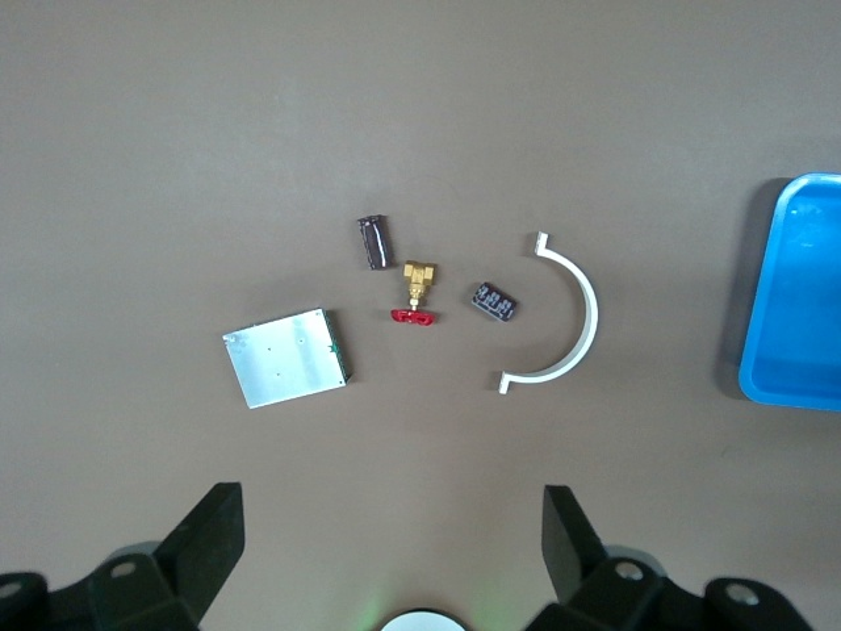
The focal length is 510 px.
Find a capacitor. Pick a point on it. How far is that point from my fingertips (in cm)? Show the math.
Where the fingertips would meet: at (392, 513), depth ~ 16.4 cm
Capacitor: at (377, 242), depth ~ 59.2 cm
Ahead = object depth - fingertip depth = 59.2 - 16.4 = 42.8 cm
Right of the fingertips ~ -4.4 cm
Down from the fingertips ~ -15.3 cm
Straight-line distance = sqrt(ahead**2 + right**2 + down**2) = sqrt(42.8**2 + (-4.4)**2 + (-15.3)**2) = 45.7 cm
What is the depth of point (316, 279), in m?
0.633
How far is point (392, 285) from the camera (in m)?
0.629
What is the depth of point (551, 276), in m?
0.614
